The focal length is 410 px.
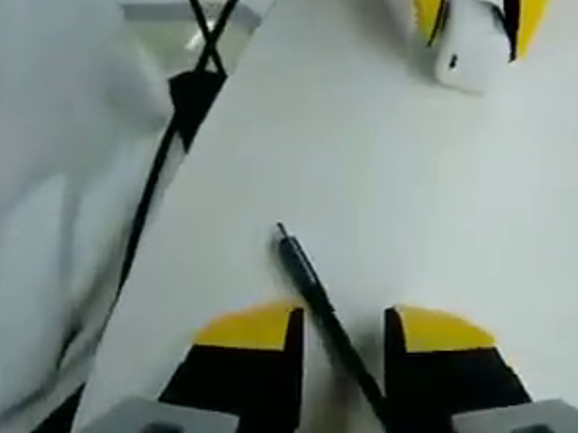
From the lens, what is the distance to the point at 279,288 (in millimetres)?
139

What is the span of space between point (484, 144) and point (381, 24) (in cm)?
10.5

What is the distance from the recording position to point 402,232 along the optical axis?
151 millimetres

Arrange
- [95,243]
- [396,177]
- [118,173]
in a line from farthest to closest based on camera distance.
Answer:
[118,173]
[95,243]
[396,177]

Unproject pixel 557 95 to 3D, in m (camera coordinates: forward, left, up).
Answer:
(0.198, -0.156, 0.065)

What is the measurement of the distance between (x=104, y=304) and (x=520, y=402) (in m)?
0.217

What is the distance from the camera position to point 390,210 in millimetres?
156

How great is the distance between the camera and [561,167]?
0.168 metres

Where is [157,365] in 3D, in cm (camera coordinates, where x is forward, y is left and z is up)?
(12.3, 4.2, -4.9)

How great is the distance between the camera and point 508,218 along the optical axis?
153 millimetres

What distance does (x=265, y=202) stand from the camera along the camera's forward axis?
158 millimetres

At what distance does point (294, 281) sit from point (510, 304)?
7.8 cm

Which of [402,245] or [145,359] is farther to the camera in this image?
[402,245]

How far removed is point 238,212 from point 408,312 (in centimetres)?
7.4

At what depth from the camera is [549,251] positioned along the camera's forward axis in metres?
0.144

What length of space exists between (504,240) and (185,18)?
38.3cm

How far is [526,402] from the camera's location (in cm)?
6.7

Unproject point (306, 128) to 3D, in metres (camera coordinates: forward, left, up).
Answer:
(0.179, -0.008, 0.039)

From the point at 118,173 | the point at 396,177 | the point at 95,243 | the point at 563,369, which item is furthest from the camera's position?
the point at 118,173

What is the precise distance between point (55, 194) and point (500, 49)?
24.0 centimetres

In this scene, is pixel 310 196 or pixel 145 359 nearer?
pixel 145 359

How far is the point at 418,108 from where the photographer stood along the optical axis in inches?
7.36

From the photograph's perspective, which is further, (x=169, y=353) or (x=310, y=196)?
(x=310, y=196)
